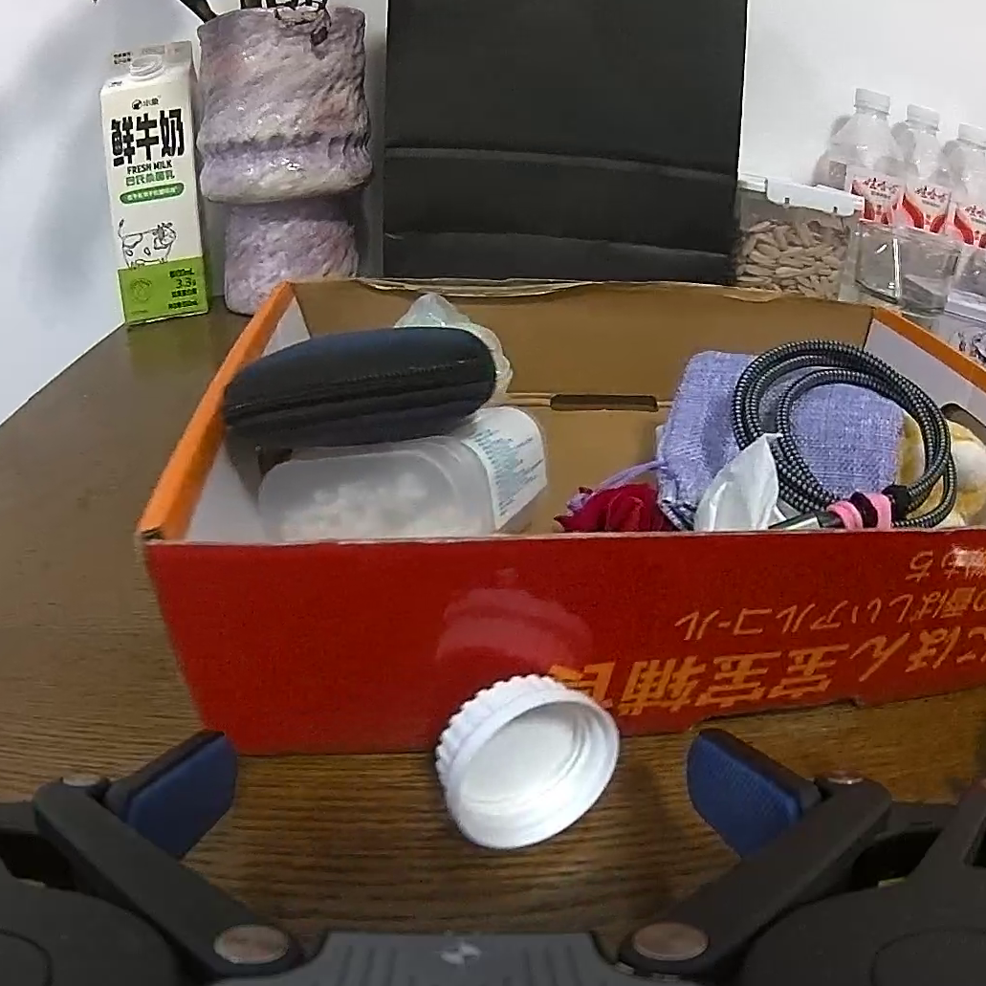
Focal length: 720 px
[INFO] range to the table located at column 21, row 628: 22.0 cm
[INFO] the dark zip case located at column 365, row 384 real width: 2.9 cm
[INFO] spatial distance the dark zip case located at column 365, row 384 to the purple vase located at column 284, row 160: 35.8 cm
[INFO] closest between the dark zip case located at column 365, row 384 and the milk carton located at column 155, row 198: the dark zip case
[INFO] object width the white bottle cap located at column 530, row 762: 4.1 cm
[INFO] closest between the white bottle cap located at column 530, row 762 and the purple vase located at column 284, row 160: the white bottle cap
